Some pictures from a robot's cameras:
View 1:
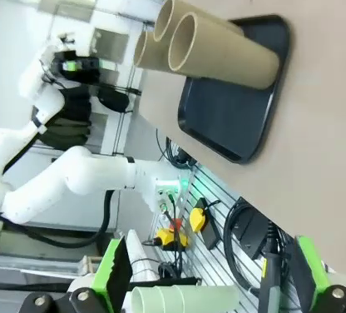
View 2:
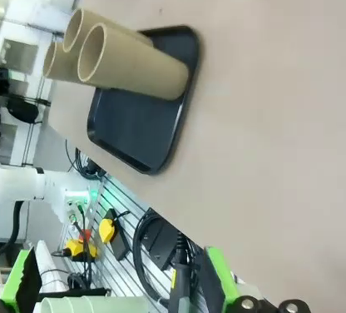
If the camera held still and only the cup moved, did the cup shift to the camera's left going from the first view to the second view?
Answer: yes
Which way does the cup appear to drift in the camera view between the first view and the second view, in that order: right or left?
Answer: left
